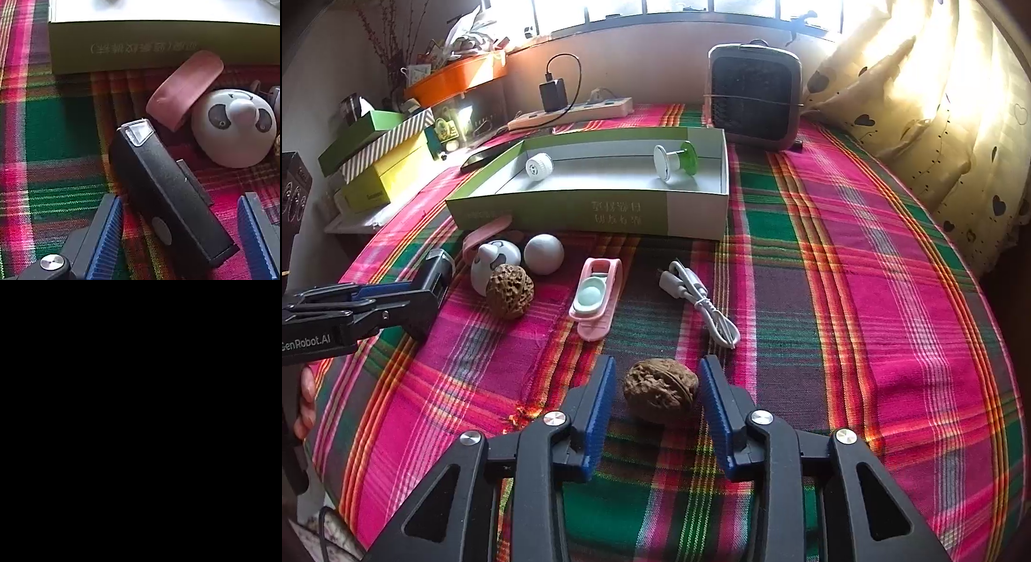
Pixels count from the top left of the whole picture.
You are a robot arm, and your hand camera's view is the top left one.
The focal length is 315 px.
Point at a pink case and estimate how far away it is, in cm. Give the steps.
Position in the image: (184, 91)
Edges: (170, 75), (199, 97)
Apparent span = sqrt((199 - 170)^2 + (97 - 75)^2) = 36 px
Real span ≈ 1.8 cm
Depth = focal length * real span / apparent span = 315 * 1.8 / 36 = 15.8 cm
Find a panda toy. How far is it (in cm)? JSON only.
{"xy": [238, 125], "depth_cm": 14.9}
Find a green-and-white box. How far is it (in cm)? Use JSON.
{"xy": [209, 44], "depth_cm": 17.8}
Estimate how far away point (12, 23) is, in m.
0.18
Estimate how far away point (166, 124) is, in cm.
14.9
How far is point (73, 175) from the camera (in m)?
0.14
